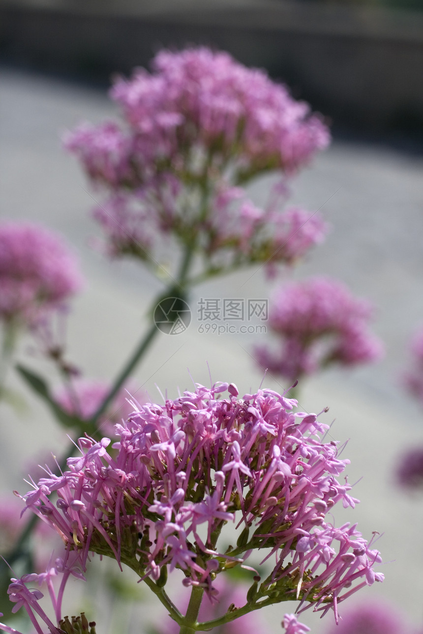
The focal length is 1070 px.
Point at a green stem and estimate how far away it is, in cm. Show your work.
Position in the image: (148, 334)
Edge pixels: (95, 422), (193, 244)
Size in the image = √((193 − 95)² + (422 − 244)²) = 203 px
Physical size ≈ 5.6 cm
Distance from the camera = focal length × physical size ÷ size in the image = 1070 × 5.6 ÷ 203 = 29.5 cm
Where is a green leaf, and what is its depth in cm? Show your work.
Position in the image: (48, 399)
Edge pixels: (17, 364), (87, 430)
Size in the image = √((87 − 17)² + (430 − 364)²) = 96 px
Physical size ≈ 2.6 cm
Distance from the camera = focal length × physical size ÷ size in the image = 1070 × 2.6 ÷ 96 = 29.0 cm
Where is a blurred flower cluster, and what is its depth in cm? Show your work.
Position in the image: (200, 161)
Edge pixels: (69, 133), (322, 220)
Size in the image = √((322 − 69)² + (220 − 133)²) = 268 px
Physical size ≈ 7.6 cm
Distance from the camera = focal length × physical size ÷ size in the image = 1070 × 7.6 ÷ 268 = 30.3 cm
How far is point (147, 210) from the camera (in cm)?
29.7
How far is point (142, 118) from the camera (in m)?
0.304
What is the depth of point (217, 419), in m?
0.193
